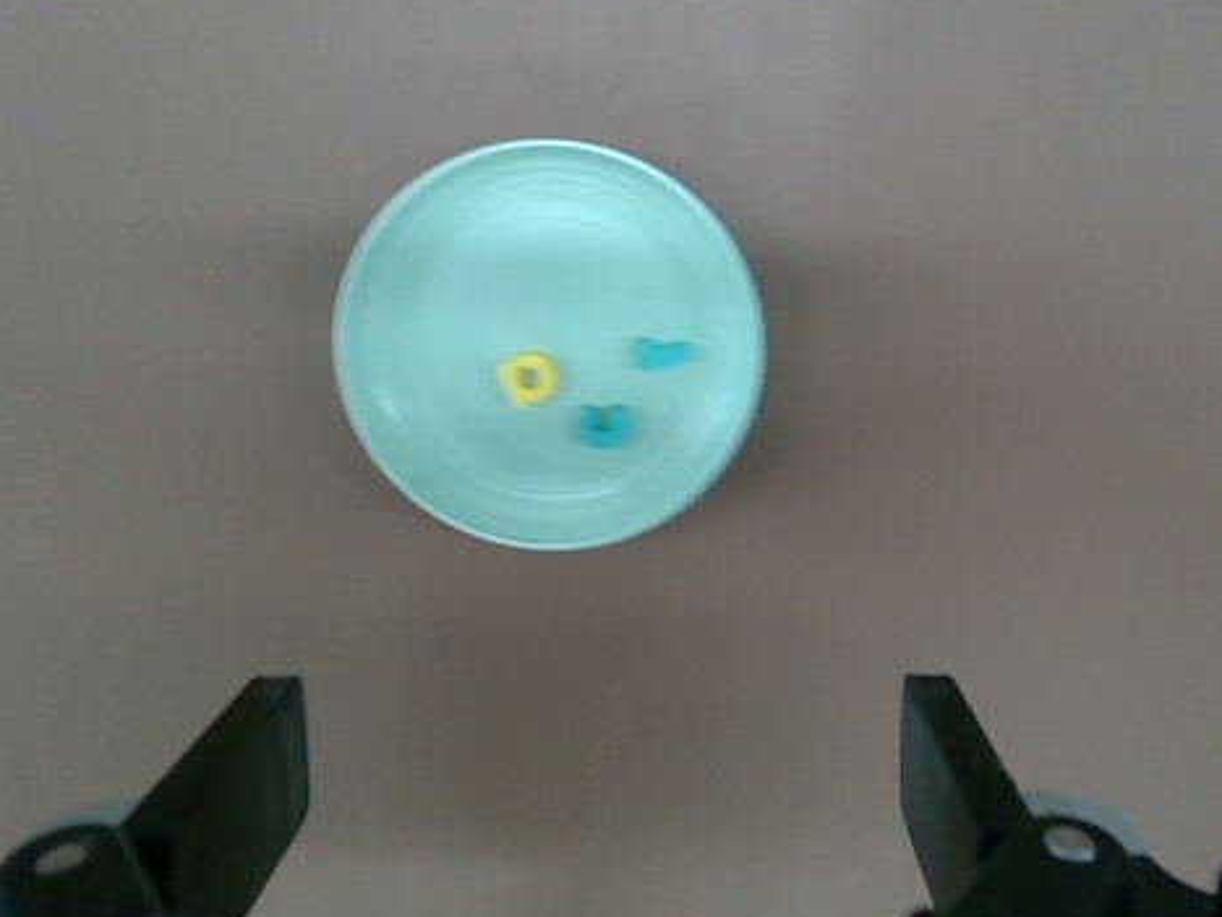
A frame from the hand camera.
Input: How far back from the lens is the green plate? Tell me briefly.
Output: Seen from the camera, the green plate lies at a depth of 0.485 m.
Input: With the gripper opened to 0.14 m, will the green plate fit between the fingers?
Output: no
